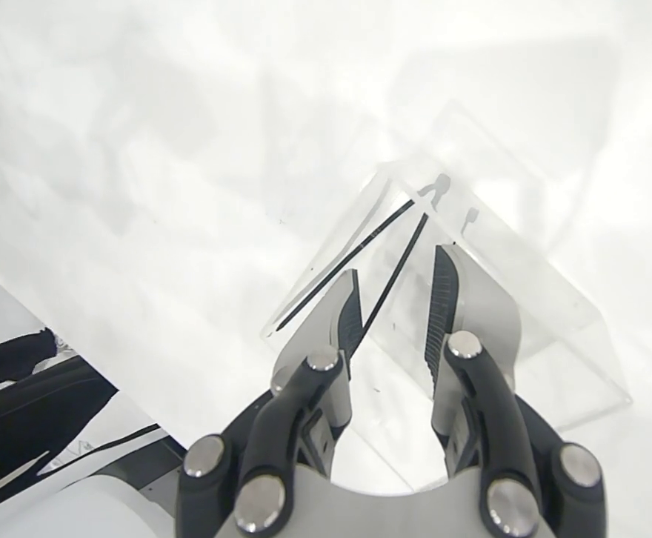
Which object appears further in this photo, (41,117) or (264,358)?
(41,117)

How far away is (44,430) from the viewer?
855mm

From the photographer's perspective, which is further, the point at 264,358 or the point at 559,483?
the point at 264,358

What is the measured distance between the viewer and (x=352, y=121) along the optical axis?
0.437 ft

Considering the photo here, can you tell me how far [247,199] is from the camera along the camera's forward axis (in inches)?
7.10

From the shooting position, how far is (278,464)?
66 millimetres

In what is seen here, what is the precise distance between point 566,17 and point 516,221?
2.42 inches

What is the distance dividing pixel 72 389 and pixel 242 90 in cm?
98.0

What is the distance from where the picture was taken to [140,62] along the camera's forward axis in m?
0.19

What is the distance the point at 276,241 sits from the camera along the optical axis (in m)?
0.18

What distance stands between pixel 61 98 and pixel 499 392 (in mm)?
286

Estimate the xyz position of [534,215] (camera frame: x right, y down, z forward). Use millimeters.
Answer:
(75, -19, 106)

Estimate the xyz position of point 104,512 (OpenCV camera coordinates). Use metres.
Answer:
(-0.210, 0.240, 0.374)

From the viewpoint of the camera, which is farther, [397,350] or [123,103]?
[123,103]

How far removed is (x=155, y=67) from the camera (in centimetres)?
18.2

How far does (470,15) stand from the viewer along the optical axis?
9.8 cm

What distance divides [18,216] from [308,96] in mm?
312

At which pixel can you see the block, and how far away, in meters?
(553,319), 0.113 meters
